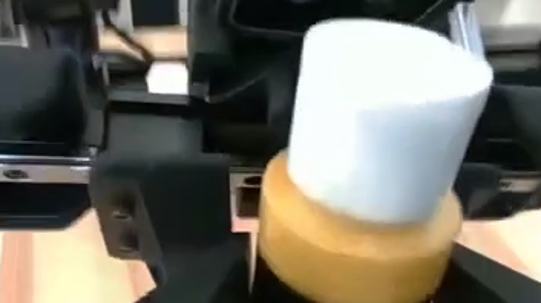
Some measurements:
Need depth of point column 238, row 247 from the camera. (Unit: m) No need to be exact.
around 0.10 m

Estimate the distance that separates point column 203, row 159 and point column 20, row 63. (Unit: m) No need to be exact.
around 0.04 m

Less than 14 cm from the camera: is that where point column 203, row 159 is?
yes

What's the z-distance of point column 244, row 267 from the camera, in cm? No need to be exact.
around 9 cm

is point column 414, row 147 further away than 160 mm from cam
no

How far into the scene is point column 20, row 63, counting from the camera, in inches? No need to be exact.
around 4 in

